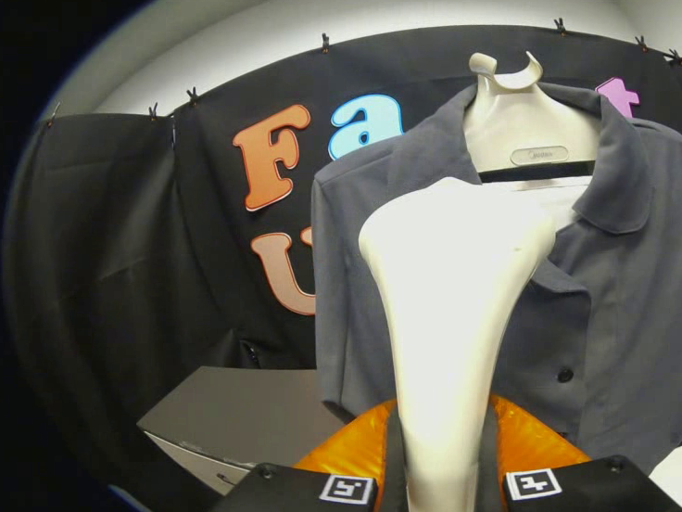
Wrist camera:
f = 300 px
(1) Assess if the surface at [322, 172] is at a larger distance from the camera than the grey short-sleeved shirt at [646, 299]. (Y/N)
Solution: Y.
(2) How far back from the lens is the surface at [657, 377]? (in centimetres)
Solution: Looks like 15.6 centimetres.
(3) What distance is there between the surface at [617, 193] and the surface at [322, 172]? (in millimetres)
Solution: About 305 millimetres apart.
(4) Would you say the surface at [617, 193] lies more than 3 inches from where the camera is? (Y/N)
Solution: Y.
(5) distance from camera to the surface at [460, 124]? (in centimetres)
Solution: Estimated at 23.4 centimetres.
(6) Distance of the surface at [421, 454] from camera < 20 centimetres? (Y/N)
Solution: Y.
